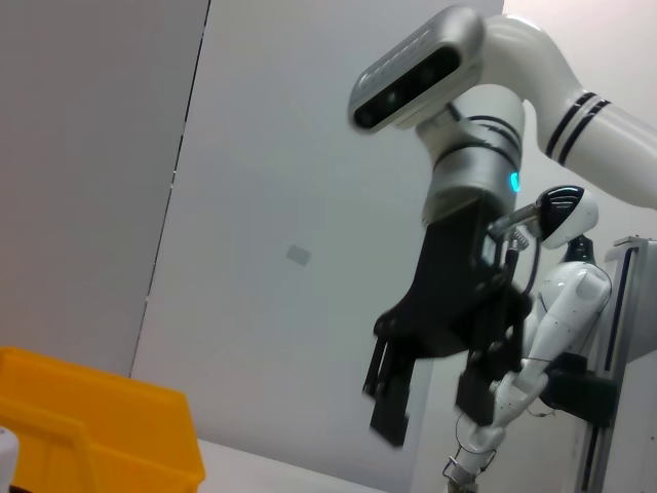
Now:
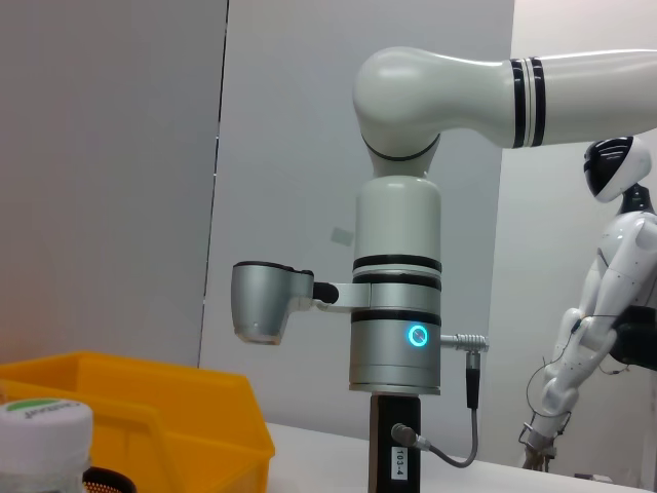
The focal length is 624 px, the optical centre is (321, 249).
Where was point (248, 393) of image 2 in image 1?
[184, 412]
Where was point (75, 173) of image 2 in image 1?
[26, 157]
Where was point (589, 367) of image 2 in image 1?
[519, 408]
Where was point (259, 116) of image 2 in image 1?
[227, 122]
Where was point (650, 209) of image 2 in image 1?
[592, 260]
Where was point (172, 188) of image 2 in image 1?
[128, 184]
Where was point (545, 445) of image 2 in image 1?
[468, 481]
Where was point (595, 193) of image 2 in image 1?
[542, 239]
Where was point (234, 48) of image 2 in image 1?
[210, 50]
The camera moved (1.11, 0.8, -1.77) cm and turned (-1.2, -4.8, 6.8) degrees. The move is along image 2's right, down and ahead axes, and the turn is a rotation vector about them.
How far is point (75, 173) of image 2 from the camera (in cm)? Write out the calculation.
Match in image 1: (26, 157)
Lens distortion: small
Corrected for the turn = (26, 157) rotated by (1.2, 4.8, -6.8) degrees = (78, 179)
Disparity in y = 179 − 173 = 6 px, too small to triangulate
Depth ≈ 63.5 cm
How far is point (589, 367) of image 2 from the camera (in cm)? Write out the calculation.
Match in image 1: (519, 408)
Lens distortion: small
Corrected for the turn = (519, 408) rotated by (1.2, 4.8, -6.8) degrees = (594, 371)
Disparity in x = 594 − 589 = 5 px, too small to triangulate
Depth ≈ 179.9 cm
